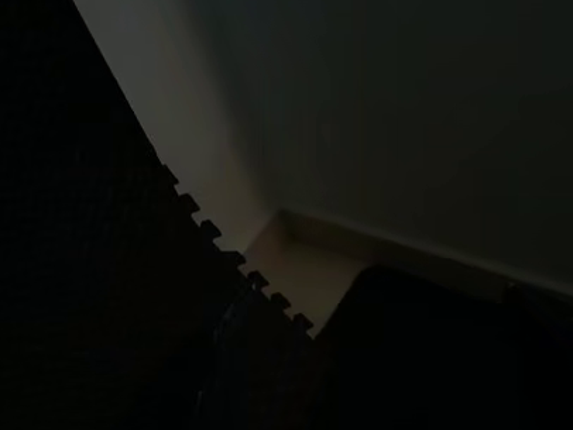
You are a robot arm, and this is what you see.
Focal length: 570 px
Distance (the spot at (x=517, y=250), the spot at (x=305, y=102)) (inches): 14.7
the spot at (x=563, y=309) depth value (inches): 3.3
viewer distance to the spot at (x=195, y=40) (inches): 32.9
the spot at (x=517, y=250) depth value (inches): 31.2
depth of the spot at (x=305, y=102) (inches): 32.6
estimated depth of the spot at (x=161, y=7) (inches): 30.9
